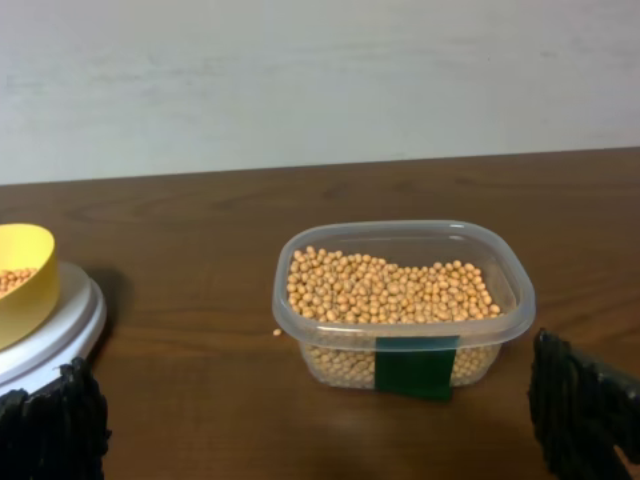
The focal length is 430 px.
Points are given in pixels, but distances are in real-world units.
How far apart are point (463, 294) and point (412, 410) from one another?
8.6 centimetres

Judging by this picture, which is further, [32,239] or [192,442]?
[32,239]

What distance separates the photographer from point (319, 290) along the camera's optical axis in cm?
29.0

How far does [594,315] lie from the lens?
0.346 meters

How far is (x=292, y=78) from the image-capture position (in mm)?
554

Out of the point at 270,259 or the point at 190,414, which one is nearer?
the point at 190,414

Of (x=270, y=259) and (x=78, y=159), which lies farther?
(x=78, y=159)

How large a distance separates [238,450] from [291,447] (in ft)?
0.109

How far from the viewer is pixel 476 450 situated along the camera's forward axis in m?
0.258

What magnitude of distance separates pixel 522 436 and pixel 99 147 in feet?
1.997

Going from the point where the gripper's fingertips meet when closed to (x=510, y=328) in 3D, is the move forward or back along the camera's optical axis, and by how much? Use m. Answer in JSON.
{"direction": "forward", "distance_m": 0.151}

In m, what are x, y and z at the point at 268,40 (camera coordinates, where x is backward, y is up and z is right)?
(-0.531, 0.247, -0.064)

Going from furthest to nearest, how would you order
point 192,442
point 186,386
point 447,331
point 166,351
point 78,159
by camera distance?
point 78,159, point 166,351, point 186,386, point 192,442, point 447,331

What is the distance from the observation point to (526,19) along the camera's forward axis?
518mm

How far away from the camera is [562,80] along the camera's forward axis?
0.554 m

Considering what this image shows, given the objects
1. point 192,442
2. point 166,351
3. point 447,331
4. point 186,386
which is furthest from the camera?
point 166,351

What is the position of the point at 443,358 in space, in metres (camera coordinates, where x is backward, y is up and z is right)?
(-0.259, -0.070, 0.072)

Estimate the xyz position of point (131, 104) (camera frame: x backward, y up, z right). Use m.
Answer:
(-0.572, 0.183, -0.256)

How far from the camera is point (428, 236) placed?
12.99 inches

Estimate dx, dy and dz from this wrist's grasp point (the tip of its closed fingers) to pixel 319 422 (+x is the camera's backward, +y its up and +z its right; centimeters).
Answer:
(-18.4, -8.3, 0.4)

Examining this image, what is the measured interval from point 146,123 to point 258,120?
0.156 metres

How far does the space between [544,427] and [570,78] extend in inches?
23.00

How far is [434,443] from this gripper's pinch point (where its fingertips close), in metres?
0.204

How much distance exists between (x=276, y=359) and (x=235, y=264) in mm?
134

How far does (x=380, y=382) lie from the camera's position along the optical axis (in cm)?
28.1

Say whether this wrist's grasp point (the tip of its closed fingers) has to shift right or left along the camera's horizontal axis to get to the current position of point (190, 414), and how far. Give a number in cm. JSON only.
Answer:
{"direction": "left", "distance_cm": 8.3}

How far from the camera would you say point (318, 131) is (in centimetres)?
59.1
